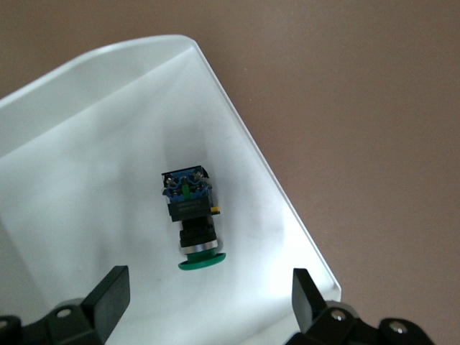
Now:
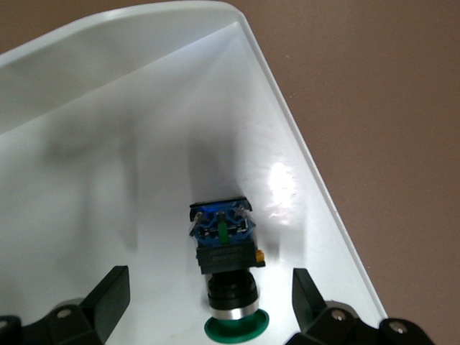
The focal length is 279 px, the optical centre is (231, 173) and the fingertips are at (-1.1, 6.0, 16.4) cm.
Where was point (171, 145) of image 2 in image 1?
[150, 137]
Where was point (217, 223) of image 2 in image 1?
[181, 185]
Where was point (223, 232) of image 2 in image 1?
[186, 191]
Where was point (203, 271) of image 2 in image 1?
[173, 219]
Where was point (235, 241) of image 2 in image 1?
[194, 196]
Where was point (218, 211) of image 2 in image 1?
[181, 176]
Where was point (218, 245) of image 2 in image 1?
[182, 200]
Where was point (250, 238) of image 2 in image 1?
[205, 193]
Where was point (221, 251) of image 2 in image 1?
[185, 204]
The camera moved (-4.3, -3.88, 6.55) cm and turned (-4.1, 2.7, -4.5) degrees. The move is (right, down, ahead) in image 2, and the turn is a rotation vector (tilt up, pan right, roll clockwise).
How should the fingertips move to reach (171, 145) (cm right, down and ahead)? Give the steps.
In image 1: (150, 137)
Lens distortion: small
With the camera's turn undone = (150, 137) rotated by (4.1, -2.7, 4.5) degrees = (138, 109)
Parallax in y = 109 - 145 = -36 px
Pixels from centre = 109 - 173 = -64 px
Depth = (focal length * move down - pixels from centre * move ahead) / parallax = (279 * (-3.88) - (-64) * 6.55) / (-36) = (-1082.52 - (-419.2)) / (-36) = -663.32 / (-36) = 18.4 cm
Right of the camera = (x - centre x) * depth / focal length = (171 - 231) * 18.4 / 279 = -4.0 cm
Down from the camera = (y - centre y) * depth / focal length = (145 - 173) * 18.4 / 279 = -1.8 cm
From the fingertips = (right, down, depth) - fingertips = (-4.0, -1.8, 18.4) - (-1.1, 6.0, 16.4) = (-2.9, -7.8, 2.0) cm
Between the fingers? no
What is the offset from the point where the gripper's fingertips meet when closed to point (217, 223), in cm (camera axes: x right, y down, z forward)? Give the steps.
In image 1: (181, 185)
Lens distortion: small
With the camera's turn undone = (181, 185) rotated by (4.1, -2.7, 4.5) degrees = (167, 161)
Parallax in y = 161 - 223 = -62 px
Pixels from centre = 161 - 173 = -12 px
Depth = (focal length * move down - pixels from centre * move ahead) / parallax = (279 * (-3.88) - (-12) * 6.55) / (-62) = (-1082.52 - (-78.6)) / (-62) = -1003.92 / (-62) = 16.2 cm
Right of the camera = (x - centre x) * depth / focal length = (217 - 231) * 16.2 / 279 = -0.8 cm
Down from the camera = (y - centre y) * depth / focal length = (223 - 173) * 16.2 / 279 = 2.9 cm
From the fingertips = (right, down, depth) - fingertips = (-0.8, 2.9, 16.2) - (-1.1, 6.0, 16.4) = (0.3, -3.1, -0.2) cm
Between the fingers? no
